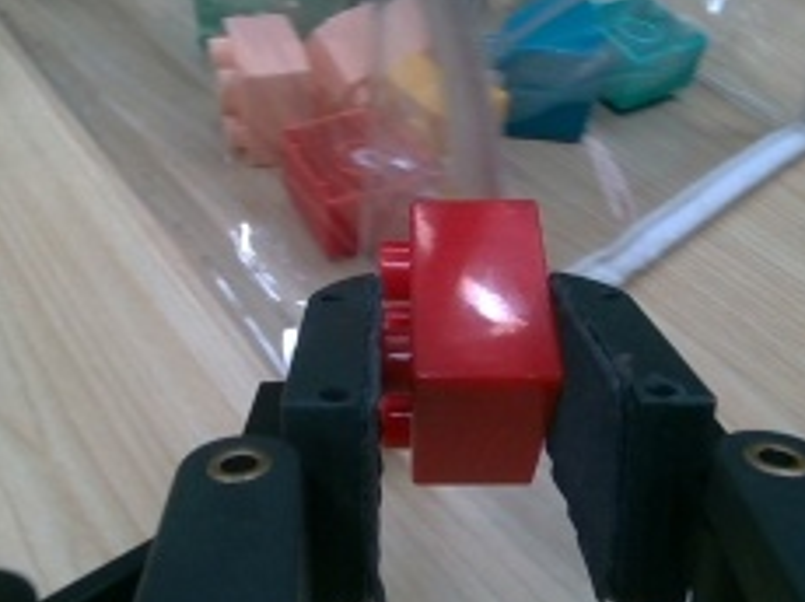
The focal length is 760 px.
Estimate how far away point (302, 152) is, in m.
0.20
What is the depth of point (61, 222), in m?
0.21
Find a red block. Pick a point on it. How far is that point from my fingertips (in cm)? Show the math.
Where the fingertips would meet: at (461, 328), depth ≈ 11.2 cm
Red block: at (470, 358), depth ≈ 9.3 cm
Forward = object depth - fingertip depth = 9.3 - 11.2 = -1.9 cm
Right of the fingertips ≈ 0.0 cm
Down from the fingertips ≈ 0.3 cm
Straight-line distance = √(forward² + right² + down²) = √((-1.9)² + 0.0² + 0.3²) = 1.9 cm
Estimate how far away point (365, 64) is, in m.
0.21
